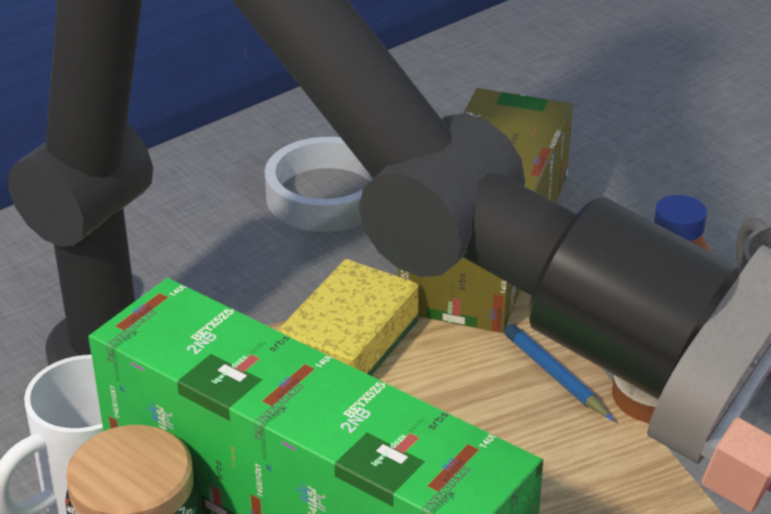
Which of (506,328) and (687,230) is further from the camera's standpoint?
(506,328)

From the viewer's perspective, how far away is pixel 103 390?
834 mm

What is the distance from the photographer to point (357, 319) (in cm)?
103.5

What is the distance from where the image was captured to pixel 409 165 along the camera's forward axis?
756 mm

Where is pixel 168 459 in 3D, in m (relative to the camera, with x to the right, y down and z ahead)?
(-0.108, 0.101, 0.789)

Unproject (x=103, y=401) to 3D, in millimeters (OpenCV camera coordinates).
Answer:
(-150, 77, 839)

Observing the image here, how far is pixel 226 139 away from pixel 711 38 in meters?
0.447

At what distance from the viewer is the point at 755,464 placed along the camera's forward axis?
2.229 ft

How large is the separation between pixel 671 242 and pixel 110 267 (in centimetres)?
38.0

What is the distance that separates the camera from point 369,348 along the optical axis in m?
1.022

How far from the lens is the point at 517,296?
1.104 meters

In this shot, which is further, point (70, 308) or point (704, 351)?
point (70, 308)

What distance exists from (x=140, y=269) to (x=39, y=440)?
257 mm

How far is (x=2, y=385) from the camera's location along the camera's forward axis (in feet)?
3.402

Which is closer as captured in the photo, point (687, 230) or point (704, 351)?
point (704, 351)

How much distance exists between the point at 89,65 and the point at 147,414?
19.3 cm

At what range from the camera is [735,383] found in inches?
27.16

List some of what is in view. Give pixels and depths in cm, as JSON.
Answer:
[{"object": "pen", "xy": [555, 369], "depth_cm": 103.2}, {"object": "sponge", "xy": [356, 316], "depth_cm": 103.8}]
